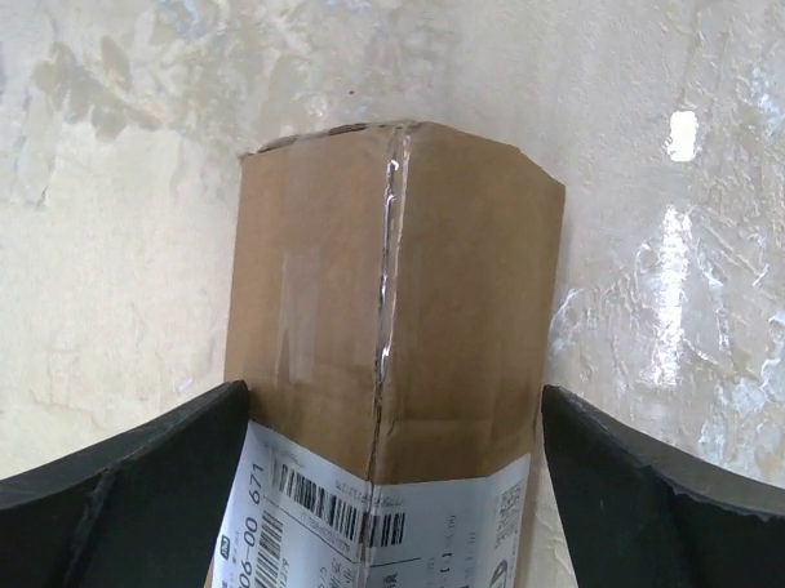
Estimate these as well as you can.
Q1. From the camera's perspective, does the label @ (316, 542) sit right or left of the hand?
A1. left

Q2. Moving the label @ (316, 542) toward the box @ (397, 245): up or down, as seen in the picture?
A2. up

